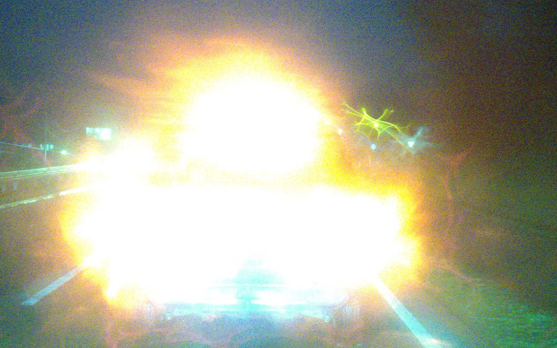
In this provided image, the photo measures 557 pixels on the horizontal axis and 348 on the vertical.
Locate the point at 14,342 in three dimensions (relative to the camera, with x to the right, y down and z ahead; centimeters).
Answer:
(-205, 130, 821)

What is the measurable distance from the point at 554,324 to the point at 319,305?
239 centimetres

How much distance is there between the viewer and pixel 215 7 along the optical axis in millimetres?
7162

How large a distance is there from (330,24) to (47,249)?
9.43 meters

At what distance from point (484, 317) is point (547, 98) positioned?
23.3 meters

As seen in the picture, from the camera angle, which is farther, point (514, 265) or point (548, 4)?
point (548, 4)

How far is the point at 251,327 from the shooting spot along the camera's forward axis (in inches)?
283

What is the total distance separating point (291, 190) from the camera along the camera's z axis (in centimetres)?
721

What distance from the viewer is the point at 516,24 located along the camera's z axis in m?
36.8

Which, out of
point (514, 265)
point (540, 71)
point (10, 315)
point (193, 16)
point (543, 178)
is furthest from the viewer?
point (540, 71)

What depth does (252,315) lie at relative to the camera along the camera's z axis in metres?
7.19

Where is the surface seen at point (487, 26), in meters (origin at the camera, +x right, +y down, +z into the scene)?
(8.41, -5.89, 42.48)

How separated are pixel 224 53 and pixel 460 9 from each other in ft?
119

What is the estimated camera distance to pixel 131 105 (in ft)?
24.0

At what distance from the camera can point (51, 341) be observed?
8.31 meters

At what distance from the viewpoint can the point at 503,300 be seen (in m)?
9.92

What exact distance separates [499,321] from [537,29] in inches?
939

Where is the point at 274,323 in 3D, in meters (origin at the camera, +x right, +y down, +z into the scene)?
(-0.03, 1.01, 7.20)

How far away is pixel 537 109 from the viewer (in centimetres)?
3248

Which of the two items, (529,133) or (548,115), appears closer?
(548,115)

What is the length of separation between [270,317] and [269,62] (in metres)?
1.72

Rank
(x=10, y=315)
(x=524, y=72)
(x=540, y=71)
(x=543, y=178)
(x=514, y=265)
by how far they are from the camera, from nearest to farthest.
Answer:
(x=10, y=315), (x=514, y=265), (x=543, y=178), (x=540, y=71), (x=524, y=72)

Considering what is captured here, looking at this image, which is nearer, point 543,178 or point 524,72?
point 543,178
